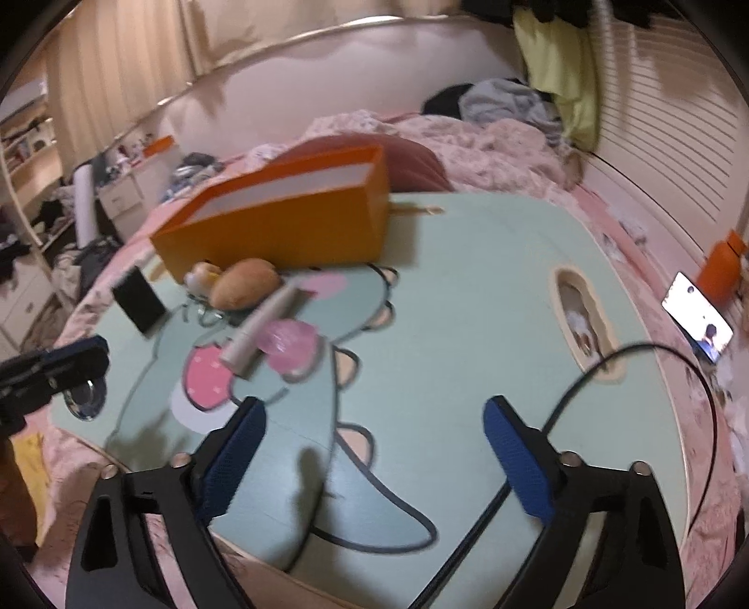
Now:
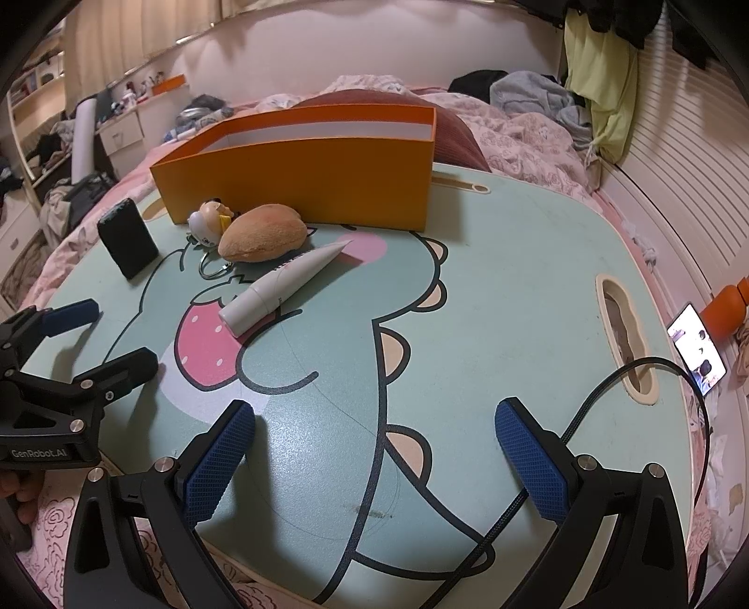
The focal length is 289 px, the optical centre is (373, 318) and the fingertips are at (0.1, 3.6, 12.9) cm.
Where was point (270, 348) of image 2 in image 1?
[253, 374]
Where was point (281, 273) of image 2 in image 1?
[258, 315]
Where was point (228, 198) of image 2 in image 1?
[215, 257]
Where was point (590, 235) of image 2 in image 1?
[548, 232]
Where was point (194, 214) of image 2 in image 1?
[189, 275]
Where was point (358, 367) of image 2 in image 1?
[317, 381]
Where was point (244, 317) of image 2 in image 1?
[234, 352]
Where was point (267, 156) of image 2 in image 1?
[242, 218]
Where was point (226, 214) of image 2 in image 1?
[214, 272]
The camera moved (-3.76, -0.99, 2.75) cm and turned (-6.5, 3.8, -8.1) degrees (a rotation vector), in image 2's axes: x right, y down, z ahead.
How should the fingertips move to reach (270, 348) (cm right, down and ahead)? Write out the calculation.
Match in image 1: (253, 374)
Lens distortion: too large to triangulate
Depth ≈ 13.5 cm
Right of the camera ≈ -5.1 cm
Down from the camera ≈ 1.4 cm
Offset = (right, down, depth) - fingertips = (-5.1, 1.4, 13.5) - (0.1, 3.6, 12.9) = (-5.2, -2.2, 0.6) cm
Would the fingertips close on that exact spot? no
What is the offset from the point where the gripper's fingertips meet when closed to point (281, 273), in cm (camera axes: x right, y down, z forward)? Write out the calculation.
Match in image 1: (258, 315)
Lens distortion: too large to triangulate
Depth ≈ 14.6 cm
Right of the camera ≈ -4.9 cm
Down from the camera ≈ -2.4 cm
Offset = (right, down, depth) - fingertips = (-4.9, -2.4, 14.6) - (0.1, 3.6, 12.9) = (-5.0, -6.0, 1.7) cm
Would the fingertips close on that exact spot? no
